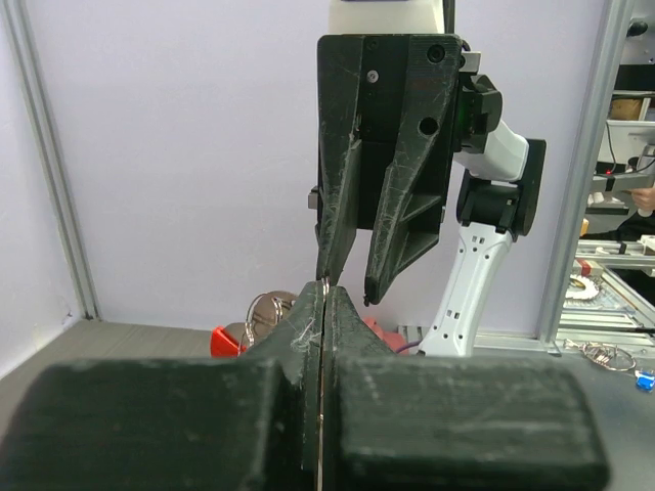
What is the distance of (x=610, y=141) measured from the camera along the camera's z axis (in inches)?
33.99

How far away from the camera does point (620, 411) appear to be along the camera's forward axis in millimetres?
630

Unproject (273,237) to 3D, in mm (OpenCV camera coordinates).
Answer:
(-111, -20, 825)

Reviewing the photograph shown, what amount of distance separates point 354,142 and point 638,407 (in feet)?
2.396

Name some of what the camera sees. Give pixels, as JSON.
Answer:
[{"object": "keyring", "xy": [325, 295]}]

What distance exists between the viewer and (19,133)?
0.753 m

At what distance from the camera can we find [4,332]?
0.745 meters

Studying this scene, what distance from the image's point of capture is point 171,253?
868 millimetres

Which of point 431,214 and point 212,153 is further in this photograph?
point 212,153

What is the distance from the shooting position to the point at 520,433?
3.1 centimetres

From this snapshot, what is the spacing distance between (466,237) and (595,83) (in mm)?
351

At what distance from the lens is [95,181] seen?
2.729 ft

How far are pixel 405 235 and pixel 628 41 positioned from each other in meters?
0.797

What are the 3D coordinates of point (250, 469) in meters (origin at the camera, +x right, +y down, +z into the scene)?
(-0.006, 0.018, 0.032)

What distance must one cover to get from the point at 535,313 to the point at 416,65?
0.764 metres

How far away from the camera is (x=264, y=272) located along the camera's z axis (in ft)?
2.811

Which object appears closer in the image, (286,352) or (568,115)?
(286,352)

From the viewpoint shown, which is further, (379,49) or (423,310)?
(423,310)
